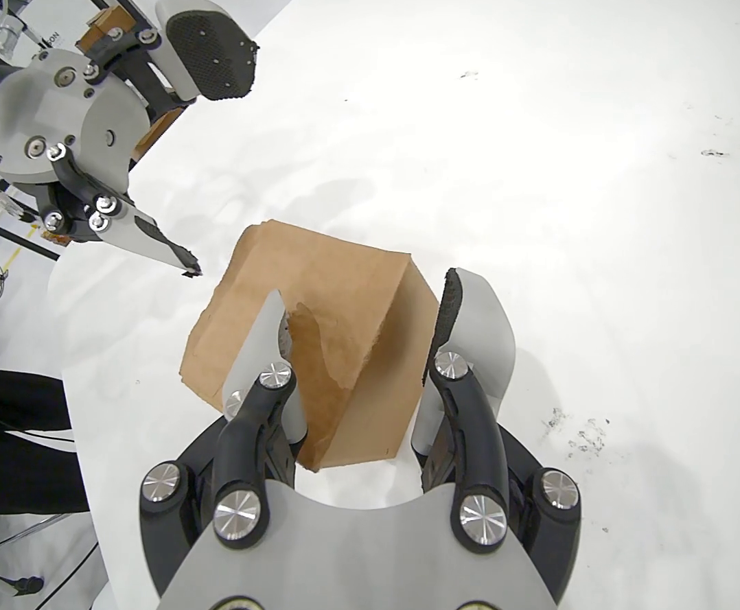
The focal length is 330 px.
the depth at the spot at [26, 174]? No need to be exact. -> 149 millimeters.
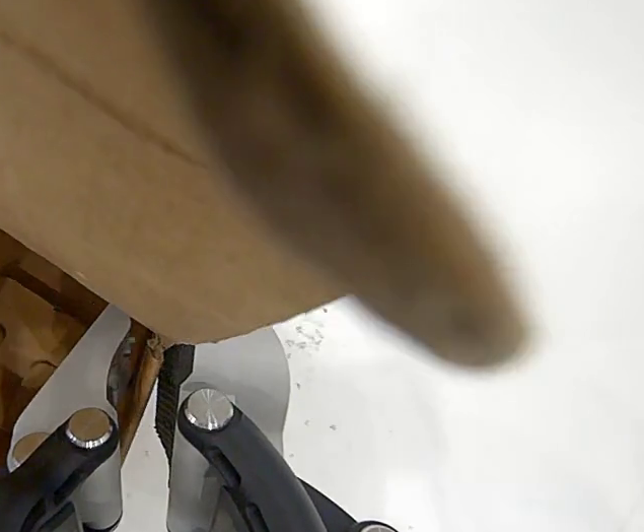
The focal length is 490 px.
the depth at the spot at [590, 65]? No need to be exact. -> 233 millimeters.
